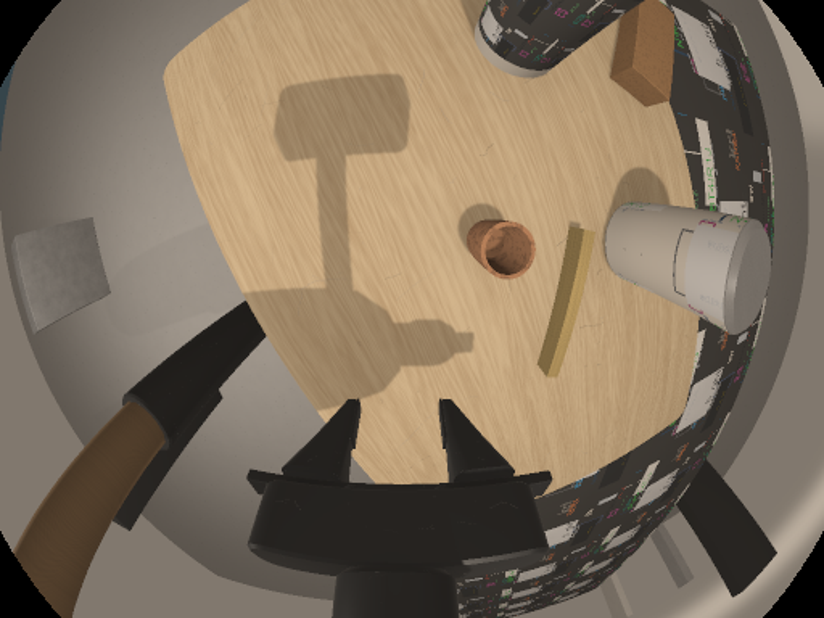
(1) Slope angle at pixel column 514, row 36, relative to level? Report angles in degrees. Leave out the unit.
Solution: 90
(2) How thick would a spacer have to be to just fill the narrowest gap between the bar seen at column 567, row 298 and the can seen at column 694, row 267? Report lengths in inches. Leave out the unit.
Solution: 1
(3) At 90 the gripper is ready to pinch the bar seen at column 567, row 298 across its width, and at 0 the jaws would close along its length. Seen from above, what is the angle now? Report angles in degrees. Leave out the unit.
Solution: 84
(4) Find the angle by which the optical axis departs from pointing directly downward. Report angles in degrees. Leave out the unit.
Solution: 20
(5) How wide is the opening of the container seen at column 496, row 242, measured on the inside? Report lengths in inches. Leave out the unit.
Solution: 1
